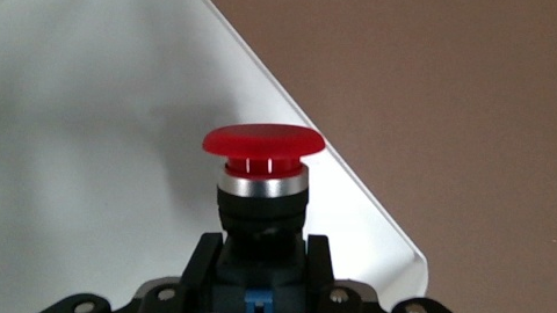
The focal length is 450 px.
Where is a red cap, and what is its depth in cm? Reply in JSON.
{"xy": [259, 150], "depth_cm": 13.2}
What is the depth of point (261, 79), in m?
0.25
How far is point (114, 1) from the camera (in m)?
0.24
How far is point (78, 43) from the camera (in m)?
0.24
